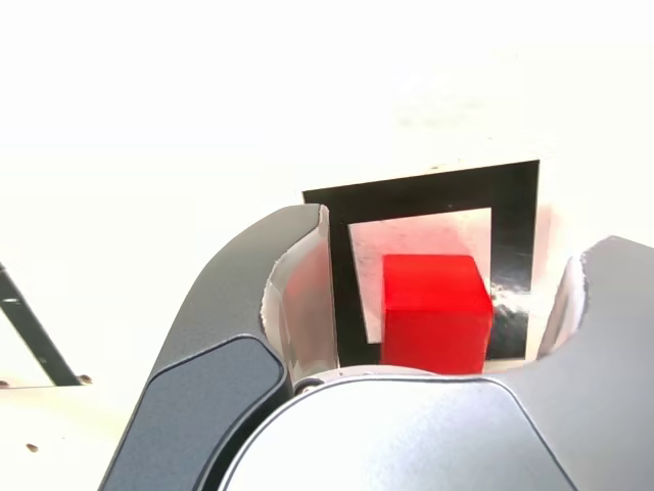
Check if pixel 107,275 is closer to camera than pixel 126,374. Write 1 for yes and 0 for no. 1
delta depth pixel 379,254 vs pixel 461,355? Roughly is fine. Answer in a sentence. The camera's distance to pixel 379,254 is greater than its distance to pixel 461,355 by 1 in.
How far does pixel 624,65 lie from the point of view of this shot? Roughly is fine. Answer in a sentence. Measured from the camera, pixel 624,65 is 5 in away.
